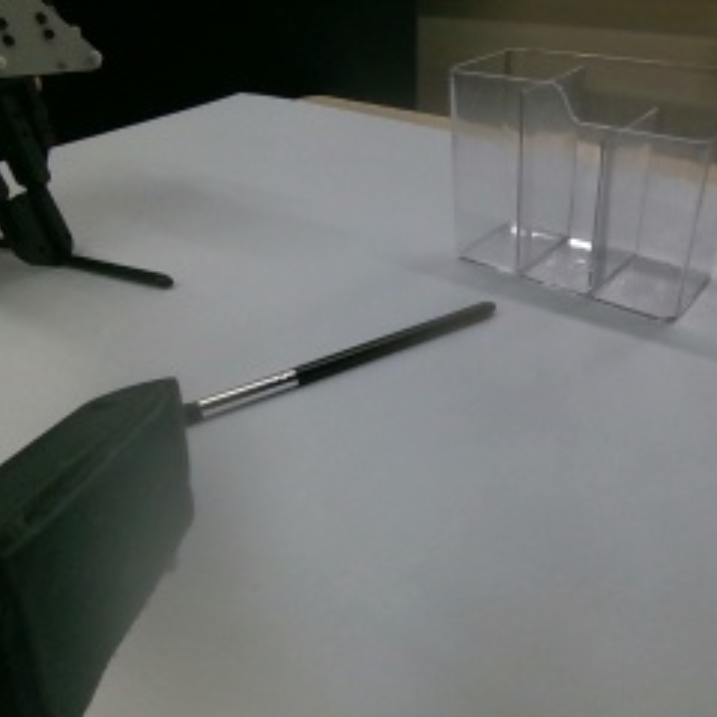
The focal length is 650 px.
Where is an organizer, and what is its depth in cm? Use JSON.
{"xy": [593, 138], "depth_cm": 27.9}
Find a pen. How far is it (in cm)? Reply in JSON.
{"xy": [348, 359], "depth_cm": 28.3}
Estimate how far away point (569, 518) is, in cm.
21.2
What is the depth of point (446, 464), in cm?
23.4
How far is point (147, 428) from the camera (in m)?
0.074
